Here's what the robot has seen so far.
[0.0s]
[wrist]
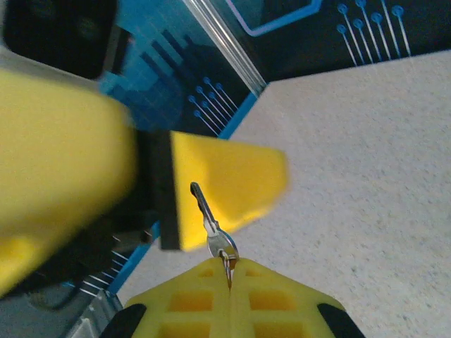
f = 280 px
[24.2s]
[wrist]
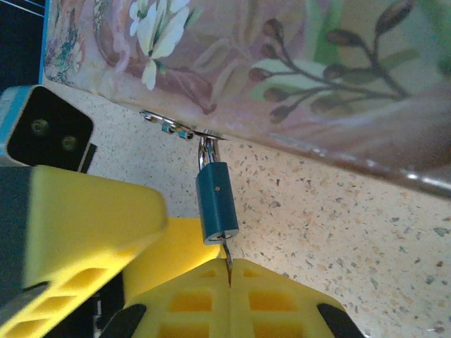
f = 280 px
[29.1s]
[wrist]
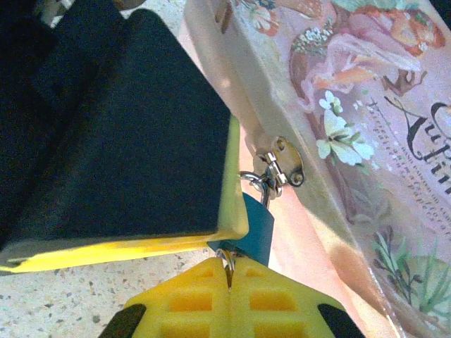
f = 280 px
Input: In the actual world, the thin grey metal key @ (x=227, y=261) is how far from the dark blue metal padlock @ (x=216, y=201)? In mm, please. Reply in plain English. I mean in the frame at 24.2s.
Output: A string stretched from the thin grey metal key @ (x=227, y=261) to the dark blue metal padlock @ (x=216, y=201) would measure 19 millimeters.
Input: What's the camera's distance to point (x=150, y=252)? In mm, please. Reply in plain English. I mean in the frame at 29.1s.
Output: The distance between the lens and point (x=150, y=252) is 80 millimeters.
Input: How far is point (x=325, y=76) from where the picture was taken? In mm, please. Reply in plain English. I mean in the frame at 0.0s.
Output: The z-distance from the camera to point (x=325, y=76) is 665 millimeters.
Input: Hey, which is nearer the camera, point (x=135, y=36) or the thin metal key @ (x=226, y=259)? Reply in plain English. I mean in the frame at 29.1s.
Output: In the comparison between point (x=135, y=36) and the thin metal key @ (x=226, y=259), the closer to the camera is point (x=135, y=36).
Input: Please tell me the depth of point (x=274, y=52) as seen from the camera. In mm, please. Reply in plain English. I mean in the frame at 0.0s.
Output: Point (x=274, y=52) has a depth from the camera of 754 millimeters.
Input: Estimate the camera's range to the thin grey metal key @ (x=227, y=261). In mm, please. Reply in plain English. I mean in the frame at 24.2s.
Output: The thin grey metal key @ (x=227, y=261) has a depth from the camera of 87 millimeters.
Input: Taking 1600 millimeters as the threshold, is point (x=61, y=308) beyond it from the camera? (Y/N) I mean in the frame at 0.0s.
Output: N
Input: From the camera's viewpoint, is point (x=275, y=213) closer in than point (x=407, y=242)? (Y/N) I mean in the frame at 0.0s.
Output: N
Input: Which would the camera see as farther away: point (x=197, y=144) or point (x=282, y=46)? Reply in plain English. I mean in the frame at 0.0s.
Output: Out of point (x=197, y=144) and point (x=282, y=46), the one further from the camera is point (x=282, y=46).
